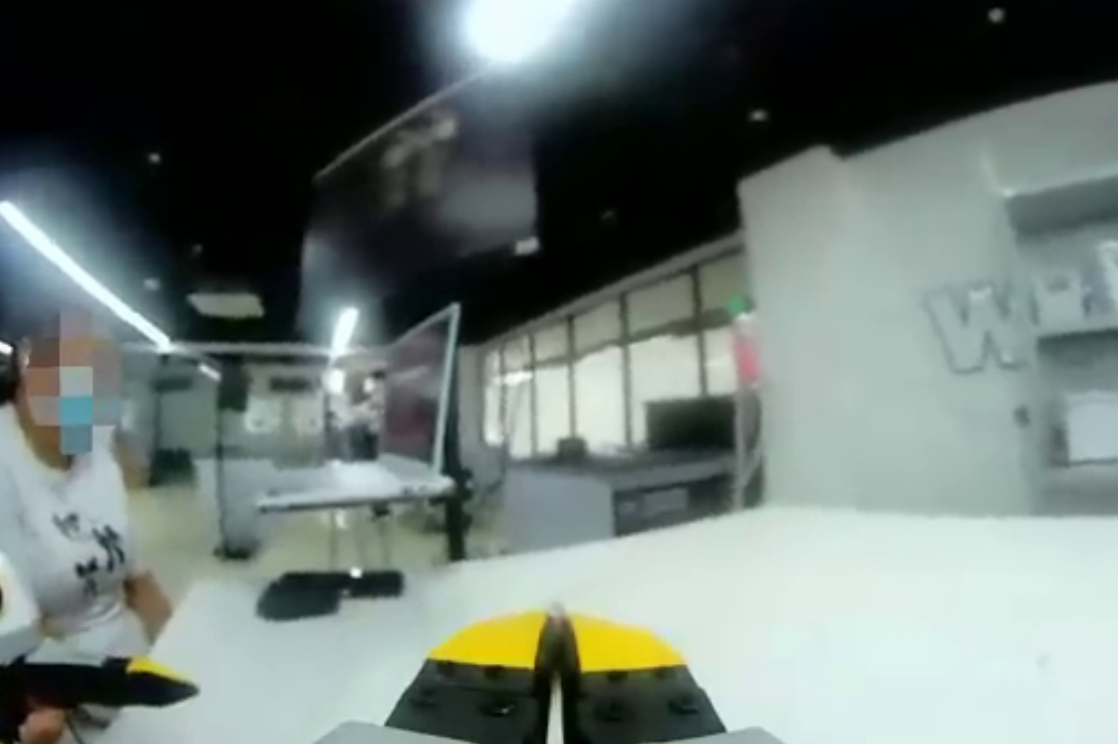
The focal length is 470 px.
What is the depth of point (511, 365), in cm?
552.9
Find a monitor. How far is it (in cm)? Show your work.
Pixel: (420, 354)
Opposite edges: (411, 460), (424, 321)
Size in the image = sqrt((424 - 411)^2 + (460 - 321)^2) = 140 px
True size: about 22.5 cm
Distance from the camera = focal length * true size / size in the image = 470 * 22.5 / 140 = 75.5 cm
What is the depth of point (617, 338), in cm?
444.2
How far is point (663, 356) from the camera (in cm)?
395.6
